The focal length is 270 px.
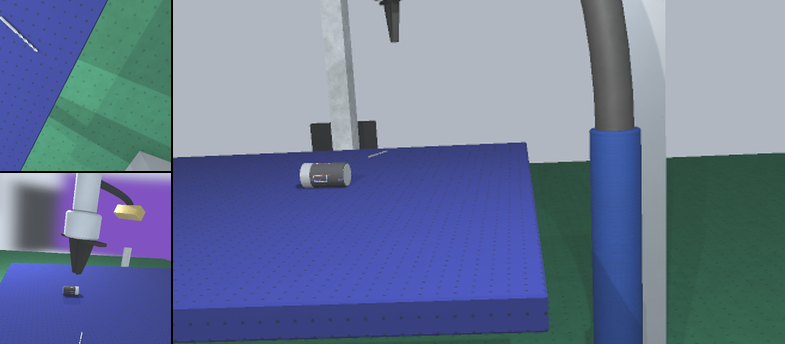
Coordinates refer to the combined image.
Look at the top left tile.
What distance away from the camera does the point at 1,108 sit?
338 mm

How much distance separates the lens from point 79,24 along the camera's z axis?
1.019 feet

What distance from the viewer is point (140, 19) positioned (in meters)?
1.130

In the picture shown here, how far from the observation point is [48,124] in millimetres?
1267

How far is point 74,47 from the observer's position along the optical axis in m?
0.321
